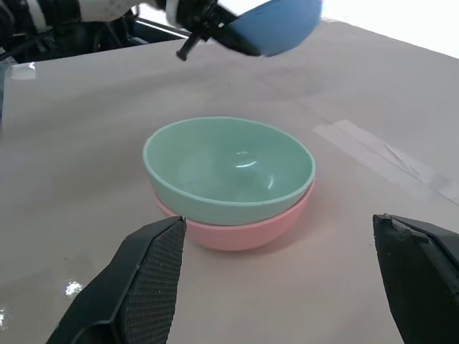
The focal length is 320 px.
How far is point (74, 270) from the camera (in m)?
0.260
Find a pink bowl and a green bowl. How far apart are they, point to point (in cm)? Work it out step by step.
Pink bowl: at (227, 239), depth ≈ 22.9 cm
Green bowl: at (220, 171), depth ≈ 31.4 cm
Gap across the image ≈ 5.6 cm
Depth gap = 31.4 − 22.9 = 8.5 cm
Distance = √(gap across the image² + depth gap²) = √(5.6² + 8.5²) = 10.2 cm
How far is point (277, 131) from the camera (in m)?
0.304
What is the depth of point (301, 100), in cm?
49.7
